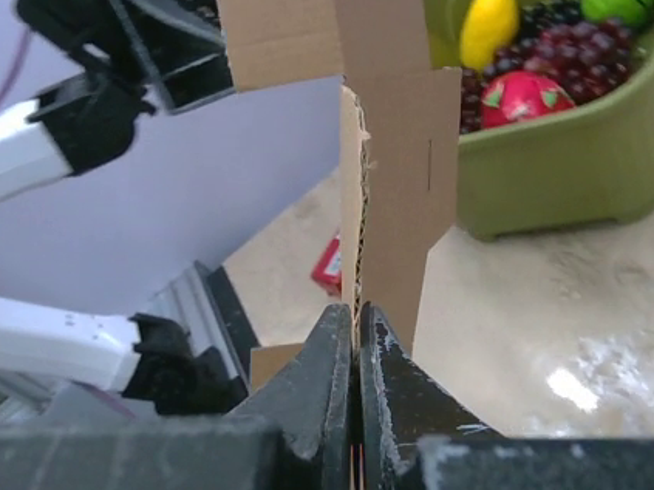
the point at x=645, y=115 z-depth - 19 inches.
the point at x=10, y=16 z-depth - 27 inches.
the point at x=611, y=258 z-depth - 22 inches.
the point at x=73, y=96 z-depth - 18 inches.
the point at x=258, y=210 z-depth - 37 inches.
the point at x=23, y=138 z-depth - 18 inches.
